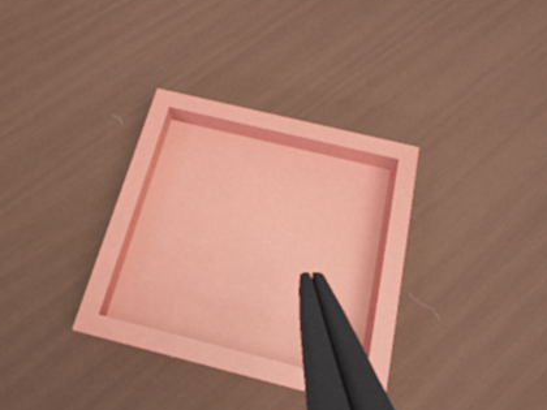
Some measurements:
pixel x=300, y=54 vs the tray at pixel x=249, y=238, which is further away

Pixel x=300, y=54 is farther.

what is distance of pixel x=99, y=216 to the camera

I'd say 6.9 inches.

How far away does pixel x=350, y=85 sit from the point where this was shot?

Maybe 8.2 inches.

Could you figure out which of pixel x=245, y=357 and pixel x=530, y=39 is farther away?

Looks like pixel x=530, y=39.

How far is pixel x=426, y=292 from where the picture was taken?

That's 7.0 inches.

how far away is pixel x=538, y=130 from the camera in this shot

Approximately 8.2 inches.

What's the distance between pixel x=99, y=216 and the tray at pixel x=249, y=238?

They're about 2.3 inches apart.

